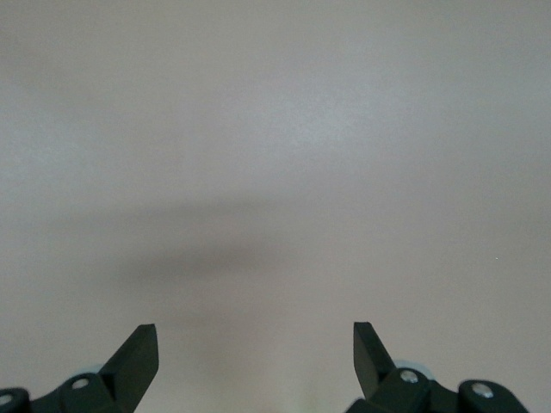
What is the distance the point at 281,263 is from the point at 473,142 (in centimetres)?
40.7

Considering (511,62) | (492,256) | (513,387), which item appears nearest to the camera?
(511,62)

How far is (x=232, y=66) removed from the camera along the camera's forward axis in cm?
56.5

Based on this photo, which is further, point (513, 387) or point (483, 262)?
point (513, 387)

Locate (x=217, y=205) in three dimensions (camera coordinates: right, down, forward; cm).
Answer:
(-10.9, -0.5, 60.2)

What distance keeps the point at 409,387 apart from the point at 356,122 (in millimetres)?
533

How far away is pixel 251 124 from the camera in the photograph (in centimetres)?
58.1

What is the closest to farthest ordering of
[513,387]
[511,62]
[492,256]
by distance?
[511,62]
[492,256]
[513,387]

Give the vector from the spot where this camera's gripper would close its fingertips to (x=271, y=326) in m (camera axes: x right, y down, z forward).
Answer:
(-0.001, 0.169, 0.477)

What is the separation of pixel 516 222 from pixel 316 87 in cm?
44.6

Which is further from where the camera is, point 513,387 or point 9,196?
point 513,387

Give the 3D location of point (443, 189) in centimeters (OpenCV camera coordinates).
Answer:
(30.2, -3.3, 60.2)

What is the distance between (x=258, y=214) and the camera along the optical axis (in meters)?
0.606

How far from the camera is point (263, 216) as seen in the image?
1.990 feet

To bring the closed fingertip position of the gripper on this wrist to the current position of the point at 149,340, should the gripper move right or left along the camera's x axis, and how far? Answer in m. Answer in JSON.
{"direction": "left", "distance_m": 0.043}

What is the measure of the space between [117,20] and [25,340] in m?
0.617

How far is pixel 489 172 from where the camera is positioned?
598 millimetres

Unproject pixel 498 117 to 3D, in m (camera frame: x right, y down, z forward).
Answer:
(0.391, -0.160, 0.583)

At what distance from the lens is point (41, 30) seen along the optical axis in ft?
1.812

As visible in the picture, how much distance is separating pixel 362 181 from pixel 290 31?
0.284 m

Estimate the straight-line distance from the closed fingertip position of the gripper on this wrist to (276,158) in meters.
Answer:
0.451

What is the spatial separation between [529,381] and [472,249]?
0.311 metres

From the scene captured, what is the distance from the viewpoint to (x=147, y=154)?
0.587 meters

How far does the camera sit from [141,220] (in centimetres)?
60.5

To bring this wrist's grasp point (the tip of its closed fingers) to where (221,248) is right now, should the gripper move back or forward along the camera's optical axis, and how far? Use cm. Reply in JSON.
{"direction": "forward", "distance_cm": 45.2}

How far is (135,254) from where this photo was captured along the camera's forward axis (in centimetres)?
61.5

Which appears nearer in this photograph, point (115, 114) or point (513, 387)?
point (115, 114)
